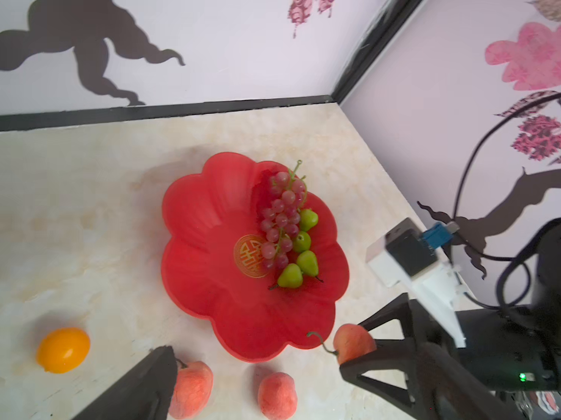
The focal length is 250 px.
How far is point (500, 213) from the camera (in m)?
0.612
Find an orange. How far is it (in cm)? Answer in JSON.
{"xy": [63, 349], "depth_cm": 19.8}
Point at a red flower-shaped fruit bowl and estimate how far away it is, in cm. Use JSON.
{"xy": [215, 283], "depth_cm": 30.8}
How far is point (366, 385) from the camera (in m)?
0.230
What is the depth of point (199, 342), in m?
0.274
